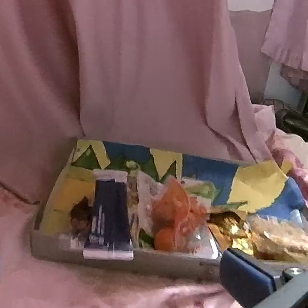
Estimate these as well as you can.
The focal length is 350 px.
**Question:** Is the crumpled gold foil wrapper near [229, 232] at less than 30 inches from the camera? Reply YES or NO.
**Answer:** YES.

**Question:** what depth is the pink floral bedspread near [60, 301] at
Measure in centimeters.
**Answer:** 28.9 centimeters.

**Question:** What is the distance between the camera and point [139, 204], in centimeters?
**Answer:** 40.7 centimeters.

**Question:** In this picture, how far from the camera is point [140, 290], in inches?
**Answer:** 12.5 inches.

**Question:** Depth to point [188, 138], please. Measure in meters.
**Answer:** 0.611 meters.

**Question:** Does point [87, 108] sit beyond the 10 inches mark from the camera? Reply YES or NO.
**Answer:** YES.

